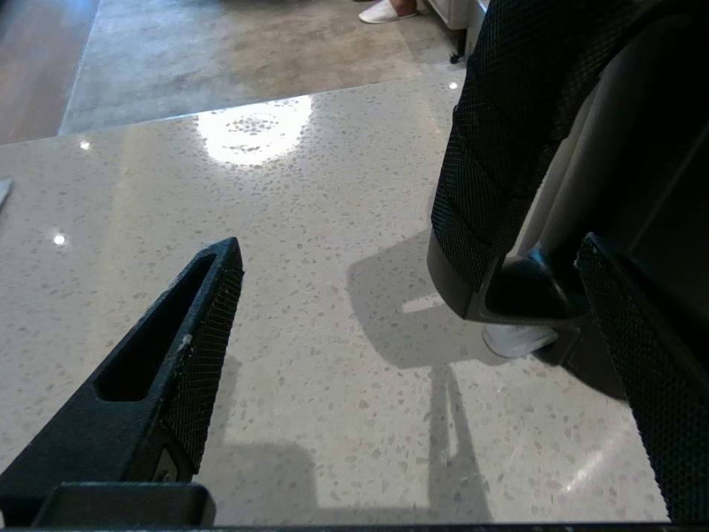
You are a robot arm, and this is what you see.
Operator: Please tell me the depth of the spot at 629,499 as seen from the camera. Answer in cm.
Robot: 19.1 cm
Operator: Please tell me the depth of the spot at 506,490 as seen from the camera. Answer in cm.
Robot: 19.8 cm
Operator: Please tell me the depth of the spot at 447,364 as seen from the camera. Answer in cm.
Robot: 23.3 cm
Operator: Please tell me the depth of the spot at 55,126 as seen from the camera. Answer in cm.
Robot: 184.1 cm
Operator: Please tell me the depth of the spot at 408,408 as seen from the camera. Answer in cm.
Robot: 22.2 cm
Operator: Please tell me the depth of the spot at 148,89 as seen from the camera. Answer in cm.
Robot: 198.2 cm
